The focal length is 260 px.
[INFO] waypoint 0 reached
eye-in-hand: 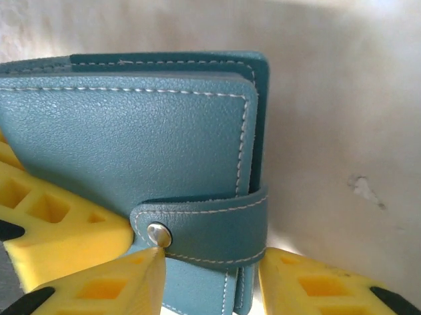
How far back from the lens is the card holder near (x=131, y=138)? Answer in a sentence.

The depth of the card holder near (x=131, y=138) is 3.0 in.

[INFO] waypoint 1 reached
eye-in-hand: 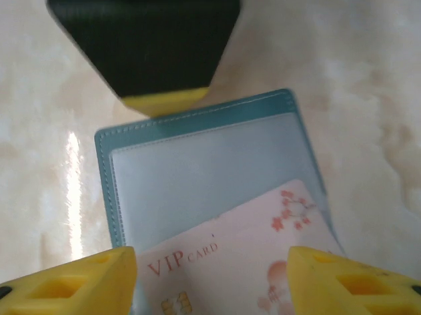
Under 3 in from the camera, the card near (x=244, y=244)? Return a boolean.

false

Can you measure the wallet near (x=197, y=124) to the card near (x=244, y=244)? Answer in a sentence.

The distance of the wallet near (x=197, y=124) from the card near (x=244, y=244) is about 2.6 in.

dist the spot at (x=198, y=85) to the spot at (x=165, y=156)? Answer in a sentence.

The 3D distance between the spot at (x=198, y=85) and the spot at (x=165, y=156) comes to 1.9 in.

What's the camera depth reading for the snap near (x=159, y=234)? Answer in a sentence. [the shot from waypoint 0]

Along the camera's viewing axis, the snap near (x=159, y=234) is 3.4 in out.

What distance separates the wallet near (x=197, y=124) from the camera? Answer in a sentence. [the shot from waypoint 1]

The distance from the camera to the wallet near (x=197, y=124) is 5.5 in.

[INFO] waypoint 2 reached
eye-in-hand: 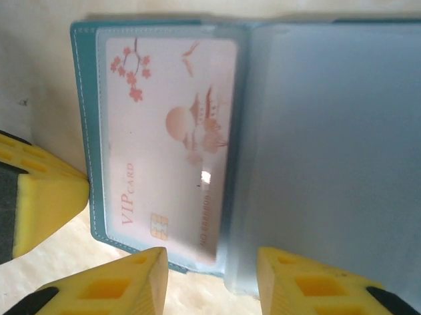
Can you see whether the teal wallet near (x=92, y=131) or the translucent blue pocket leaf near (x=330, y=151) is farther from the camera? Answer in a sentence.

Comparing the teal wallet near (x=92, y=131) with the translucent blue pocket leaf near (x=330, y=151), the object at greater depth is the teal wallet.

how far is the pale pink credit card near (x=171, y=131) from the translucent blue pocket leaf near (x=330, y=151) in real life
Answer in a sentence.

The Euclidean distance from the translucent blue pocket leaf near (x=330, y=151) to the pale pink credit card near (x=171, y=131) measures 2.2 in.

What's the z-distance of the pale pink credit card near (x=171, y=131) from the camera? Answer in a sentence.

The camera sees the pale pink credit card near (x=171, y=131) at a depth of 4.0 in.

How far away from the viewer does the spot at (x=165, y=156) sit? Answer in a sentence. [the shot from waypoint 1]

The camera depth at the spot at (x=165, y=156) is 5.3 in.

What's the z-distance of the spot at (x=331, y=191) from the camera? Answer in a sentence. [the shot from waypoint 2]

The camera is separated from the spot at (x=331, y=191) by 3.4 in.

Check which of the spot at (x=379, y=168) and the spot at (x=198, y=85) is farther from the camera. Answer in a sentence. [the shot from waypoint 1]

Ranking the spot at (x=379, y=168) and the spot at (x=198, y=85) by depth, the farther comes out as the spot at (x=379, y=168).

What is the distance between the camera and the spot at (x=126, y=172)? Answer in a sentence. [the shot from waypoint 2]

Seen from the camera, the spot at (x=126, y=172) lies at a depth of 4.6 in.

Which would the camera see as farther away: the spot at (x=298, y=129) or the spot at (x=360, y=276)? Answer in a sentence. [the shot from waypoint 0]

Out of the spot at (x=298, y=129) and the spot at (x=360, y=276), the one further from the camera is the spot at (x=298, y=129).

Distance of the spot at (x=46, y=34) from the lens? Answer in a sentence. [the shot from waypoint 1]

The spot at (x=46, y=34) appears at a camera distance of 6.0 in.

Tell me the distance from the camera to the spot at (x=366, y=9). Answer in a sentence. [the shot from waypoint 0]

From the lens, the spot at (x=366, y=9) is about 2.8 in away.

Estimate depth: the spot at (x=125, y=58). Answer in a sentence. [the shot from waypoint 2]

Along the camera's viewing axis, the spot at (x=125, y=58) is 4.1 in out.

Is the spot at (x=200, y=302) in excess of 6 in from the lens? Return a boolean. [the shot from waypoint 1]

false

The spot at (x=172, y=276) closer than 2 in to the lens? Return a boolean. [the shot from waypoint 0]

false

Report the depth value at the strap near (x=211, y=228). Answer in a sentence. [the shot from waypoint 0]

From where the picture was taken, the strap near (x=211, y=228) is about 3.1 in away.

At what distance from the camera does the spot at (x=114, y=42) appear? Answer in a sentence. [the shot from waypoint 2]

The picture puts the spot at (x=114, y=42) at a depth of 4.1 in.

